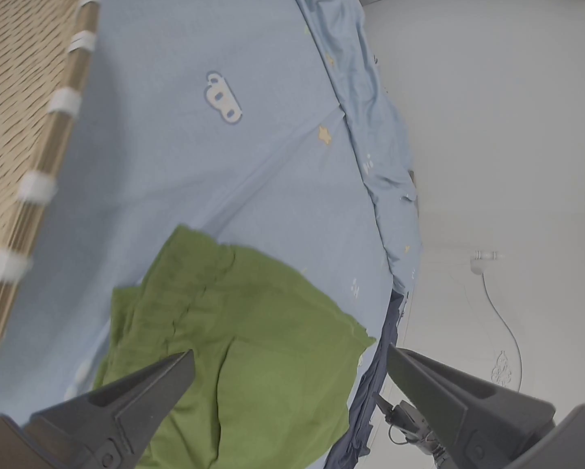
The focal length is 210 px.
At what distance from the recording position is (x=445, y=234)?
1289 millimetres

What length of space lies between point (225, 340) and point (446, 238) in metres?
1.574

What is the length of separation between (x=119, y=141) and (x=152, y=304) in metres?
0.108

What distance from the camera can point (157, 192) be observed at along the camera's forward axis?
0.427ft

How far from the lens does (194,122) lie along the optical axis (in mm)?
152

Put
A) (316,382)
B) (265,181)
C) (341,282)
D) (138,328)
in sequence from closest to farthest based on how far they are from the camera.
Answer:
(138,328), (265,181), (316,382), (341,282)

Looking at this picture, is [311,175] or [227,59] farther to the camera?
[311,175]

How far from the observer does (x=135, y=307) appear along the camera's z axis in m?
0.106

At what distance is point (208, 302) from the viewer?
0.496ft

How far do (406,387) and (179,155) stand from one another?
0.197 m

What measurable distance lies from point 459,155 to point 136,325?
5.673 ft

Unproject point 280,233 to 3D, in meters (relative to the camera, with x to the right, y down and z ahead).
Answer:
(-0.014, -0.002, 0.236)

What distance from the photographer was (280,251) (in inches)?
9.30

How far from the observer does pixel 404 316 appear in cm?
102.5

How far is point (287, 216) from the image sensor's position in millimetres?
247

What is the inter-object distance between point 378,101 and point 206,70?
1.293ft

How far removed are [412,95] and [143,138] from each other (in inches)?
59.05

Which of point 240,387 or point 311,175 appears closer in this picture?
point 240,387

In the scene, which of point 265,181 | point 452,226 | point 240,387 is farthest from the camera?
point 452,226

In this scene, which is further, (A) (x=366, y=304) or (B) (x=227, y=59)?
(A) (x=366, y=304)

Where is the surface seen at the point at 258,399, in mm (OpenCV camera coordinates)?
(-34, 164, 173)

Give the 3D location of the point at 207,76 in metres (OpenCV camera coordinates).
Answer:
(-0.076, -0.143, 0.157)

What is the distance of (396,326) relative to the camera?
0.896 meters
